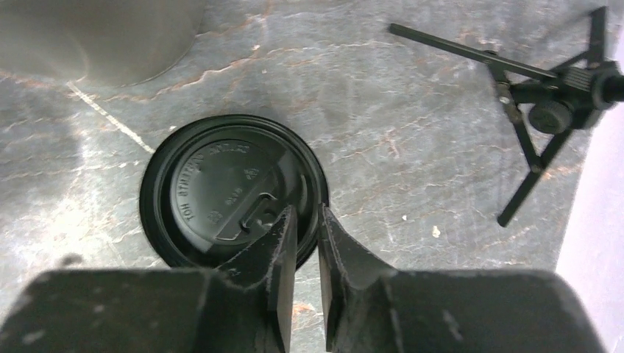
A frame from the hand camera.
Operator: lateral offset of the black lid from the end effector's fingertips. In centimeters, please. Count left as positive.
Robot: 4.2
Operator: lateral offset of the microphone stand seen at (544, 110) from the end effector's fingertips. In centimeters, please. Count left as positive.
Robot: -14.0
Operator: Quick check: fingertips to the black lid, along the approach axis, how far in centimeters?
Robot: 2.0
